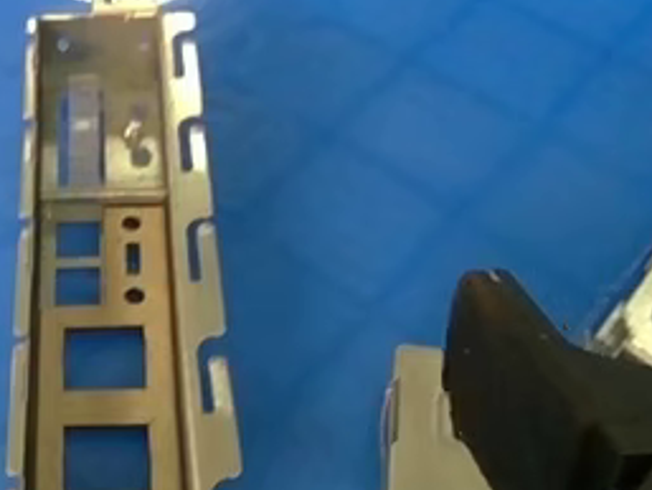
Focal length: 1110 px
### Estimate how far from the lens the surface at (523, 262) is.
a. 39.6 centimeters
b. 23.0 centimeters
b. 23.0 centimeters

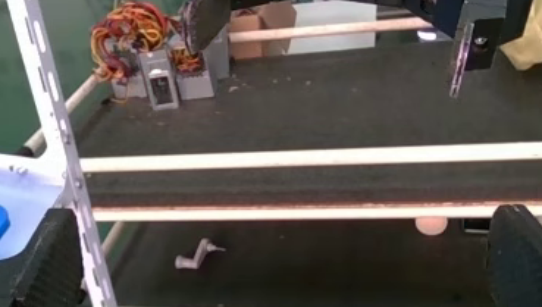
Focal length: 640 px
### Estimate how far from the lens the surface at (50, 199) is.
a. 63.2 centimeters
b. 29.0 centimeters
a. 63.2 centimeters

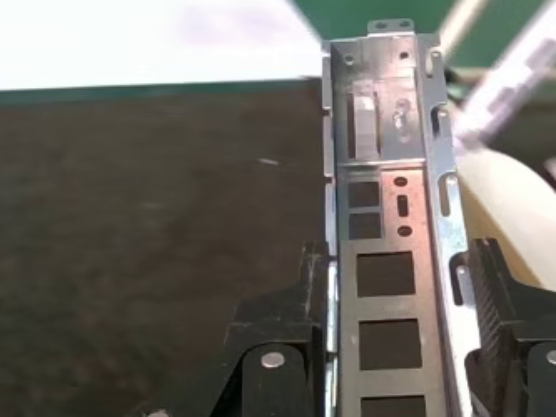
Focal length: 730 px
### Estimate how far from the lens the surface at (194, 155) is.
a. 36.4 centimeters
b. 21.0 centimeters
a. 36.4 centimeters

